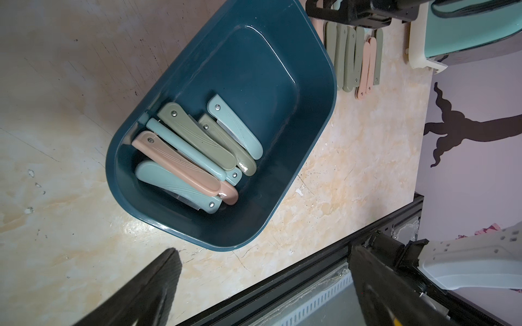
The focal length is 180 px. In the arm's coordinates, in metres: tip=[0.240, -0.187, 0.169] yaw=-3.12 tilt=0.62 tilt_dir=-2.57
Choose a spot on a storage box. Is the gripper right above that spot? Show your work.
Storage box: pixel (254, 56)
Going straight down, the gripper lands at: (203, 191)
Gap right in the picture ≈ 0.077 m
Gap up in the picture ≈ 0.148 m
Picture right, in the arm's axes = (cos(yaw), sin(yaw)) = (cos(-3.12), sin(-3.12)) = (-1.000, -0.022)
Picture up, in the arm's axes = (-sin(yaw), cos(yaw)) = (0.022, -1.000)
Move = gap right · picture right + gap up · picture up = 0.077 · (-1.000, -0.022) + 0.148 · (0.022, -1.000) = (-0.074, -0.150) m
Target = tip + move = (0.240, -0.187) + (-0.074, -0.150) = (0.166, -0.337) m
Distance to move = √((-0.074)² + (-0.150)²) = 0.167 m
Lined up (within 0.02 m)? 0.167 ≥ 0.02, so no
